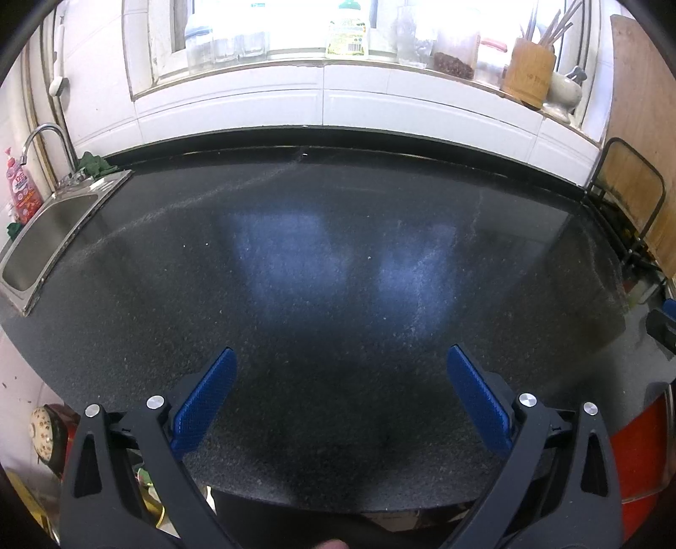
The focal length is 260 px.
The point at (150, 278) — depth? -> about 9.1 inches
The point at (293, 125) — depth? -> about 16.8 inches
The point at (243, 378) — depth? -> about 6.9 inches
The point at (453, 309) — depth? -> about 8.8 inches
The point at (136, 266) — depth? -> about 9.5 inches
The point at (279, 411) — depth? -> about 6.4 inches
